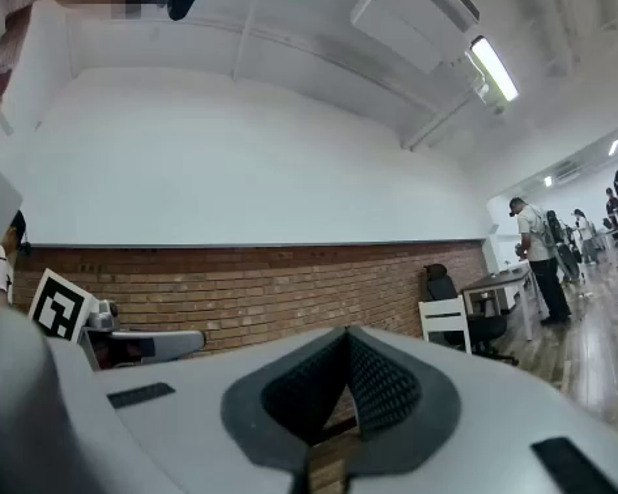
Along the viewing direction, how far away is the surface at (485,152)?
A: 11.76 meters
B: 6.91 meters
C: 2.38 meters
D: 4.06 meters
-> C
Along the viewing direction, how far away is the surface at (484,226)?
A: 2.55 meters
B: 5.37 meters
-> A
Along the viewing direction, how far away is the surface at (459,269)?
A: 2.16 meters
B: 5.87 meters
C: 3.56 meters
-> A
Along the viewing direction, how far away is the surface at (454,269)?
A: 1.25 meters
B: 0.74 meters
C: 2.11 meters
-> C
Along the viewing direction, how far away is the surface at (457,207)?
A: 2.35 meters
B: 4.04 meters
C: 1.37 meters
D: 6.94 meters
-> A
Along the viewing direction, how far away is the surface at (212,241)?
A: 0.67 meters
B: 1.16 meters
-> B
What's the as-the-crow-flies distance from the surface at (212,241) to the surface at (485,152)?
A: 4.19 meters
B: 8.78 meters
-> A
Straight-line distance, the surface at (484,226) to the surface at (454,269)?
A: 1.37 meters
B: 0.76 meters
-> A
